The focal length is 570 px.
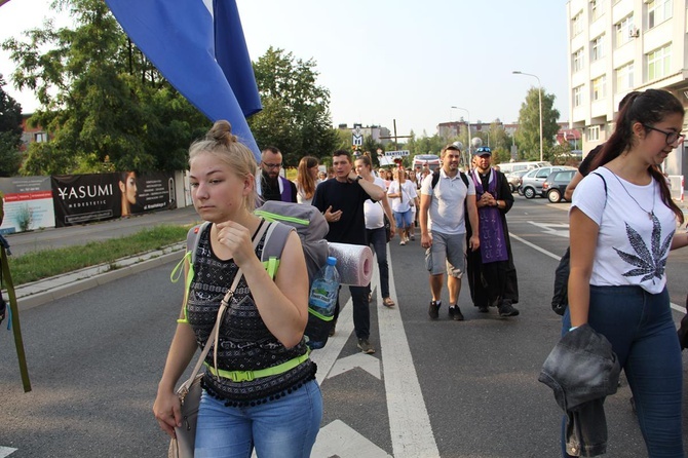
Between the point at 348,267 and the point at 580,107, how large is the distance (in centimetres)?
5480

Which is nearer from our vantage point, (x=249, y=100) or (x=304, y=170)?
(x=249, y=100)

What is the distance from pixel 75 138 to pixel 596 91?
40260 millimetres

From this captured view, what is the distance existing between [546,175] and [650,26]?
487 inches

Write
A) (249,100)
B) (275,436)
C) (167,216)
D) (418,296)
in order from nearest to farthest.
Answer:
(275,436) < (249,100) < (418,296) < (167,216)

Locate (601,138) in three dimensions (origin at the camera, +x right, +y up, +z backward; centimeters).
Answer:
(2170, 767, -4816)

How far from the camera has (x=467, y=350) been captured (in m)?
5.25

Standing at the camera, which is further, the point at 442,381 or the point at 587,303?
the point at 442,381

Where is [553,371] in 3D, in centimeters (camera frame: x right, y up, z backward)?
(84, -57, -228)

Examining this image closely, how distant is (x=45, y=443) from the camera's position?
11.9 feet

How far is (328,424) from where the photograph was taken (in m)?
3.75

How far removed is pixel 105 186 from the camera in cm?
2411

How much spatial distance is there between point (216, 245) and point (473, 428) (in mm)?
2408

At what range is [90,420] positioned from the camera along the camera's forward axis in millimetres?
3949

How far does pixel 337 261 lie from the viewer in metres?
2.21

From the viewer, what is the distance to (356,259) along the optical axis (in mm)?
2176

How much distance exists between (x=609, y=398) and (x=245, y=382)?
319 centimetres

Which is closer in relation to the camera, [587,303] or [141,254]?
[587,303]

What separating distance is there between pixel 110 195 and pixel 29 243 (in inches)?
365

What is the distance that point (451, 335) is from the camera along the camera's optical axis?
19.0ft

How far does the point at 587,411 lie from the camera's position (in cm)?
228

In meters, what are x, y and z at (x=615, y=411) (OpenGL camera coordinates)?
(1.82, -1.22, -3.83)

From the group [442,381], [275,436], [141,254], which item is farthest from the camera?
[141,254]
